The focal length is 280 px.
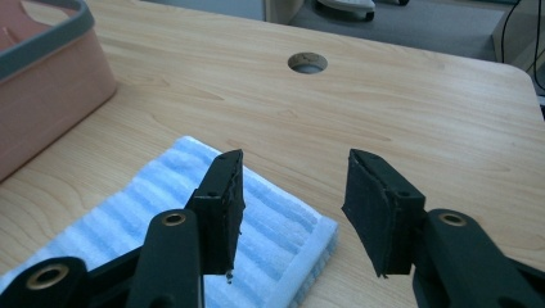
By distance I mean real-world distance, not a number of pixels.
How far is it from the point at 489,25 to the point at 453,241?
2.074 meters

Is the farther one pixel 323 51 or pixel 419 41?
pixel 419 41

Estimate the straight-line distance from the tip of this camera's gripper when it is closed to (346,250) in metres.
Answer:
0.109

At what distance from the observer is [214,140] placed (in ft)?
0.862

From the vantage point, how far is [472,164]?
0.238 metres

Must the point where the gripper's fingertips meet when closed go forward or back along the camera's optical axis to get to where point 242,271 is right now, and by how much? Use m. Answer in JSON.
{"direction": "forward", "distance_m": 0.061}

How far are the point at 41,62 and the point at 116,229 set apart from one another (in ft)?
0.517

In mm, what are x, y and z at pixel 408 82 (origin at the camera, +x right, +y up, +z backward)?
(155, 81, -316)

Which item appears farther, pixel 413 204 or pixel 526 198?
pixel 526 198

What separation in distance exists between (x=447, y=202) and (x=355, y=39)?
0.257 meters

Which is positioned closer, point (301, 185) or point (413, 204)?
point (413, 204)

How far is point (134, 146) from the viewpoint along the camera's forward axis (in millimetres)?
259

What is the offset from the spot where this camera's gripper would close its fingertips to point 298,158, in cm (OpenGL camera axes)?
(1.5, 0.2, -13.4)

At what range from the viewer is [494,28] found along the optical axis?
154.8 centimetres

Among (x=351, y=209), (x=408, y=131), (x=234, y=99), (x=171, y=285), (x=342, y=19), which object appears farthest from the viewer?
(x=342, y=19)

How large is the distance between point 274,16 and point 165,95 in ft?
4.298

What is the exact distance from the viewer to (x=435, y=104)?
29.0cm

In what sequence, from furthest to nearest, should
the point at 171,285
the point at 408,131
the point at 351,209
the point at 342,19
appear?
1. the point at 342,19
2. the point at 408,131
3. the point at 351,209
4. the point at 171,285

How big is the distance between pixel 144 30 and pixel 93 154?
245 millimetres

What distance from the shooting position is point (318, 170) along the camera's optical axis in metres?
0.238

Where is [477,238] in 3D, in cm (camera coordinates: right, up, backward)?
(4.4, -1.8, -6.0)

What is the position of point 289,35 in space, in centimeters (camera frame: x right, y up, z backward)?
(2.5, 16.7, -39.2)

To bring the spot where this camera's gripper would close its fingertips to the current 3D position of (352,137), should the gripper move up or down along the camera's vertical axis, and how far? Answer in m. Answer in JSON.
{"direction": "up", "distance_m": 0.021}

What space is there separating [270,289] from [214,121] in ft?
0.565

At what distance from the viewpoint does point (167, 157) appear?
0.746 ft

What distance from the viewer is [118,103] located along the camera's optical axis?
30.2 centimetres

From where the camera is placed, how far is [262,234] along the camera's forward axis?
0.186 meters
